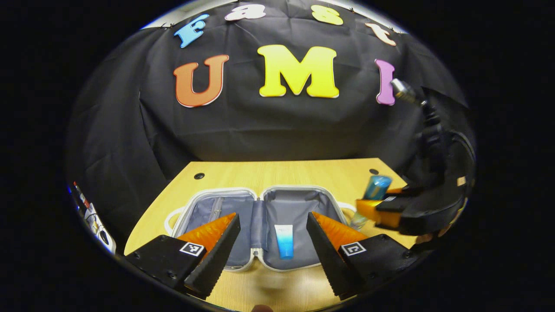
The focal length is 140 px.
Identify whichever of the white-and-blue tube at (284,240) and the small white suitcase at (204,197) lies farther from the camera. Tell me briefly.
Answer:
Probably the small white suitcase.
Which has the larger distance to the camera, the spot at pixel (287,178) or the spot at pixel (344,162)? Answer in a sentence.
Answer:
The farther one is the spot at pixel (344,162).
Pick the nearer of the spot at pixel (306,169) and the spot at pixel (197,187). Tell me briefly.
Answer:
The spot at pixel (197,187), I think.
